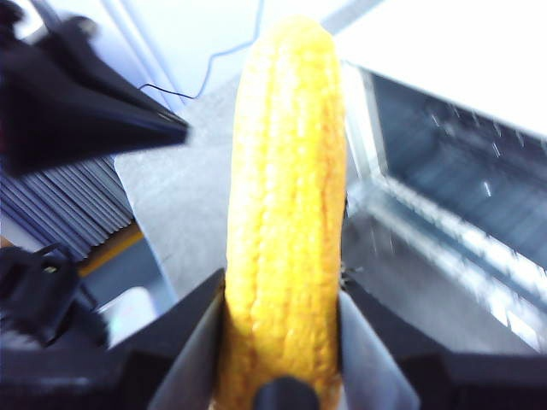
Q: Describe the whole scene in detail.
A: A glossy yellow ear of corn stands upright close to the camera, with its lower end between the dark-edged jaws of a gripper. Behind it are a blurry grey surface, bright white areas and a metallic-looking structure with shiny highlights on the right. Dark, out-of-focus mechanical parts and a thin cable appear on the left.
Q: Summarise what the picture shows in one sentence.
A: A yellow ear of corn is held up in front of a blurry background of grey and white surfaces and dark mechanical parts.
Q: farther from camera: pixel <492, 74> or the glossy yellow corn @ <286, 214>?
A: Pixel <492, 74> is more distant.
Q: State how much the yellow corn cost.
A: Can't tell from the photo.
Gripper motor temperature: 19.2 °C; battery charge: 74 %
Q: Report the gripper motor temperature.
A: The gripper motor temperature is 19.2 °C.
